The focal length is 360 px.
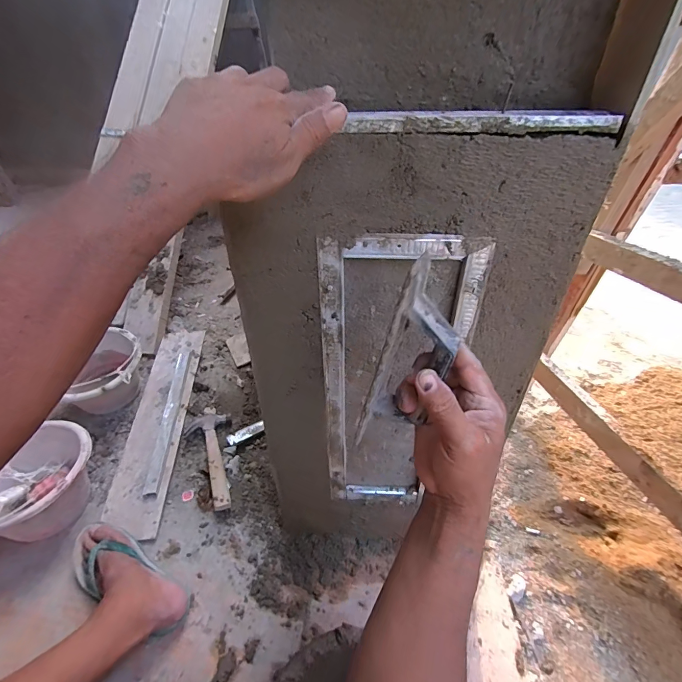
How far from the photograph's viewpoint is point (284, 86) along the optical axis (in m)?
0.30

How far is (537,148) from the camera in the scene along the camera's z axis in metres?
0.36

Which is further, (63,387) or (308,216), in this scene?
(308,216)

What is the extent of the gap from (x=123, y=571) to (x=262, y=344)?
52.6 cm

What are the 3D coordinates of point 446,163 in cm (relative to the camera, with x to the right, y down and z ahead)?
(10.7, -18.0, 36.9)

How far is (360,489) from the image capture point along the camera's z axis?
71.1 centimetres

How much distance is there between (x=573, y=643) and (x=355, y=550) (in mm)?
431

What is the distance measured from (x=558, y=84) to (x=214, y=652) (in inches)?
38.35

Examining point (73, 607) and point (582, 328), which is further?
point (582, 328)

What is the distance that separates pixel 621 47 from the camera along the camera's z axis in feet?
1.14

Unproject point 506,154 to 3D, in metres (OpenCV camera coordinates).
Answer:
(0.164, -0.185, 0.360)

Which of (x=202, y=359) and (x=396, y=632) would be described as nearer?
(x=396, y=632)

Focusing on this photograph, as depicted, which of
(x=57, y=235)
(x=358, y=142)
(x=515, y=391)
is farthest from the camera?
(x=515, y=391)

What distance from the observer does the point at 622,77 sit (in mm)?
346

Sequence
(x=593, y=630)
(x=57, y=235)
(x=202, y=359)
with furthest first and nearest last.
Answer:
(x=202, y=359) > (x=593, y=630) > (x=57, y=235)

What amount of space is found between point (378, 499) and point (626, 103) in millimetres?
691

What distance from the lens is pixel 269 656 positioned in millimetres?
643

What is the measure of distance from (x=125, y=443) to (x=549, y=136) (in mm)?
1069

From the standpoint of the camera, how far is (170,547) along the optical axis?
2.581 ft

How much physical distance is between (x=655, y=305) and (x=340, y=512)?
1.95m

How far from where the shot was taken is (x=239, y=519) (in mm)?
826

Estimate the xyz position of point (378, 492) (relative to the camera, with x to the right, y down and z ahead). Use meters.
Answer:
(0.073, 0.297, 0.710)

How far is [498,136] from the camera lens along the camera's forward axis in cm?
35.3
